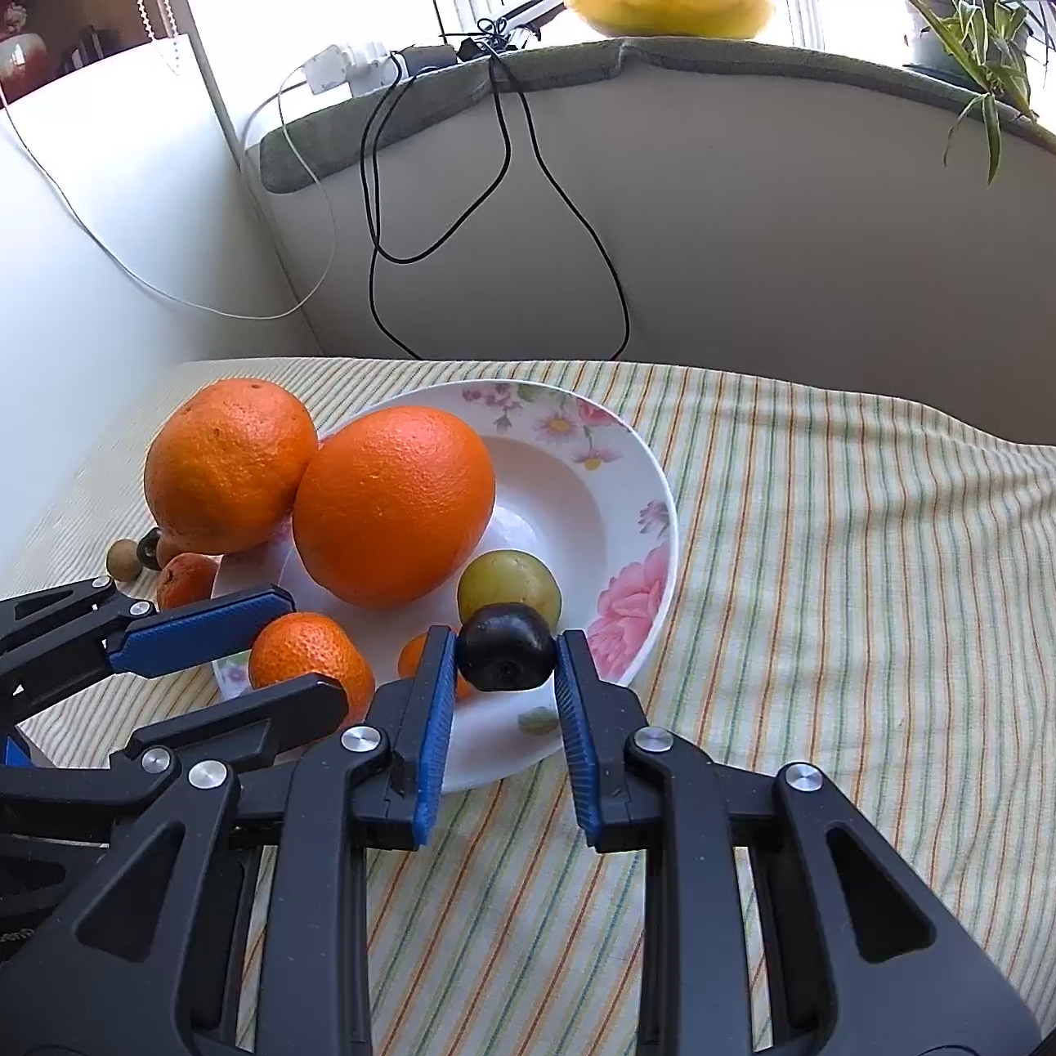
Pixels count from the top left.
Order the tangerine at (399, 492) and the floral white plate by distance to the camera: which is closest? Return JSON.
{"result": "tangerine"}
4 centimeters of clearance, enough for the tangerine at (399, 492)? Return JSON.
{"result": false}
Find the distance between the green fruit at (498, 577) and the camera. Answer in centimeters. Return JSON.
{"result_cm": 15.4}
